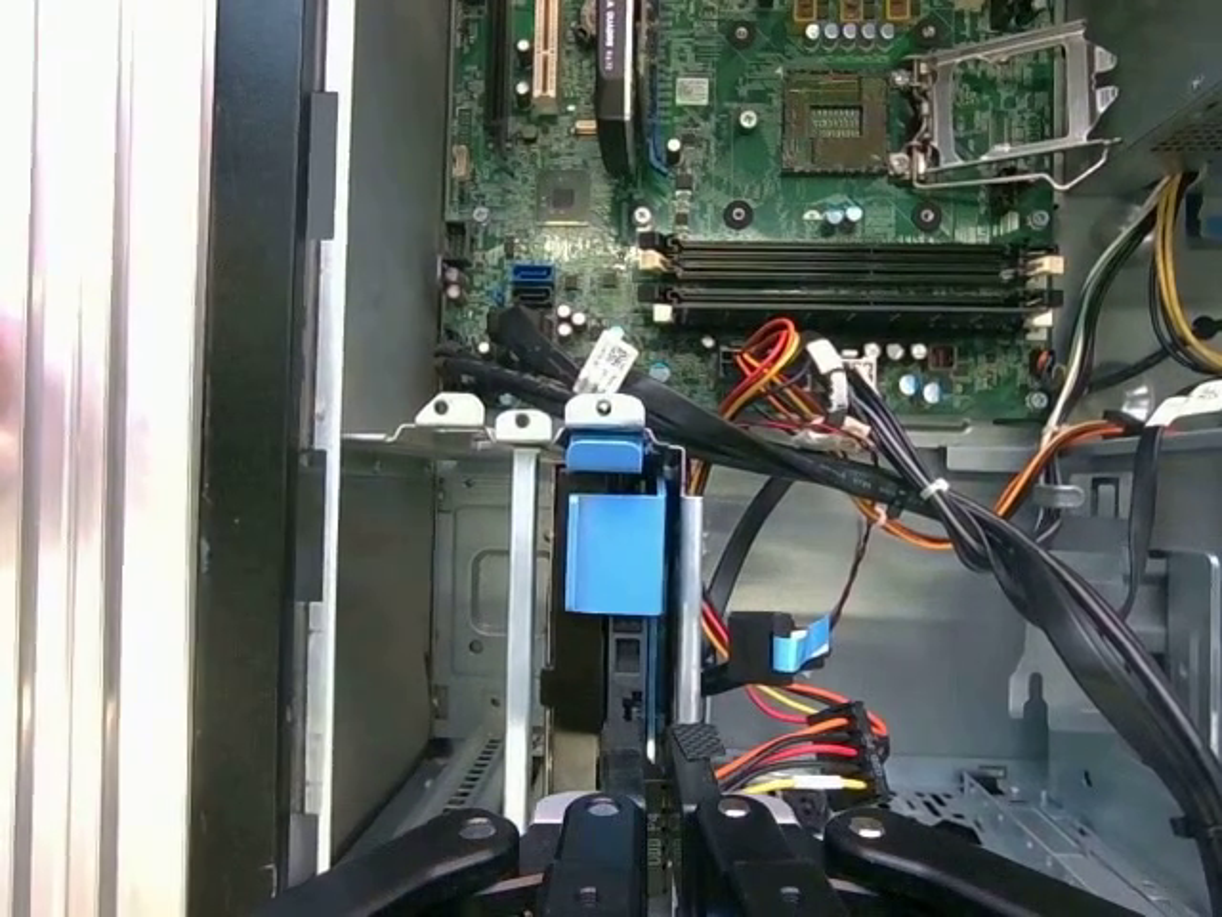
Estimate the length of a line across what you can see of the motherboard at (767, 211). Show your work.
Actual size ≈ 24.2 cm
Edges: (447, 211), (1053, 211)
Size in the image = 1053 - 447 = 606 px
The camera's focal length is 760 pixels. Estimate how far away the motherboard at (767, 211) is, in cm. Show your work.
Distance from the camera = focal length · actual size / size in the image = 760 · 24.2 / 606 = 30.3 cm
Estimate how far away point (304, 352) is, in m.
0.16
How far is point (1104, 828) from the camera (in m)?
0.26
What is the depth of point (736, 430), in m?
0.23
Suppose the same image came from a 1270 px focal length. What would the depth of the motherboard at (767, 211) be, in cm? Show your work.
Distance from the camera = focal length · actual size / size in the image = 1270 · 24.2 / 606 = 50.7 cm
